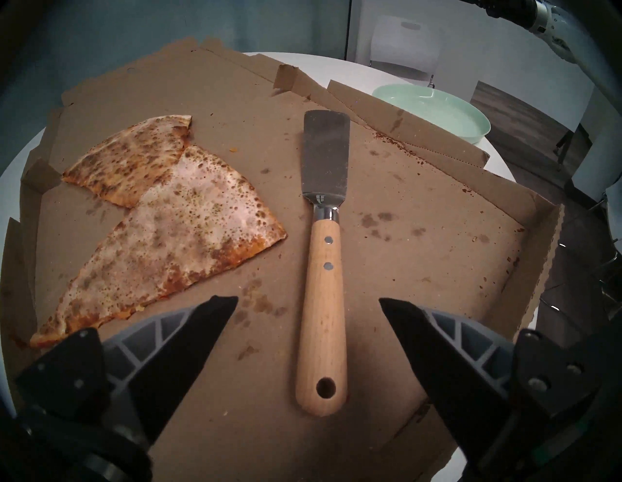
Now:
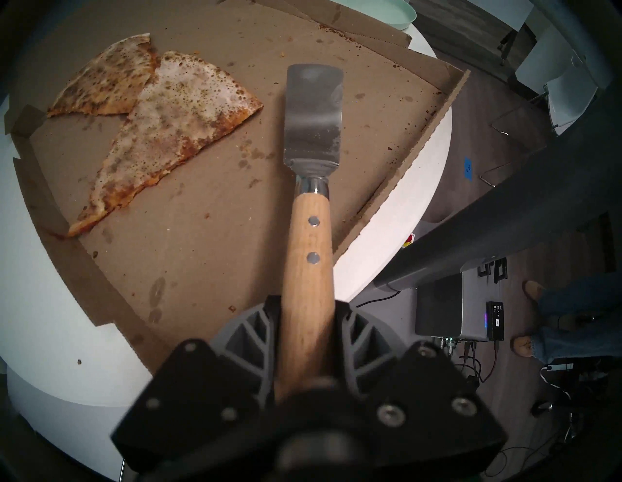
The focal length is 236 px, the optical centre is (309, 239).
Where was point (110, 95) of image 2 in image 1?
[122, 181]
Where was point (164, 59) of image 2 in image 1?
[184, 156]
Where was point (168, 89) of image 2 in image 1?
[177, 195]
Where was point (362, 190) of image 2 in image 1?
[410, 394]
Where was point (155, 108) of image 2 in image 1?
[153, 217]
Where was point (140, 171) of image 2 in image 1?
[110, 299]
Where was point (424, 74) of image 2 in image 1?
[503, 204]
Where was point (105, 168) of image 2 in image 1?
[78, 279]
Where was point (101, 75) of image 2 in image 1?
[124, 153]
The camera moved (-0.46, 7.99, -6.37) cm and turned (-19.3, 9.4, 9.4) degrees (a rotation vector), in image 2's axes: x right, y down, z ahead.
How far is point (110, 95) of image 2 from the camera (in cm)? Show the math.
Same point in image 1: (122, 181)
Lens distortion: too large to triangulate
Estimated depth ≈ 22.3 cm
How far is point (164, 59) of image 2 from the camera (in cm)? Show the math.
Same point in image 1: (184, 156)
Lens distortion: too large to triangulate
Estimated depth ≈ 21.7 cm
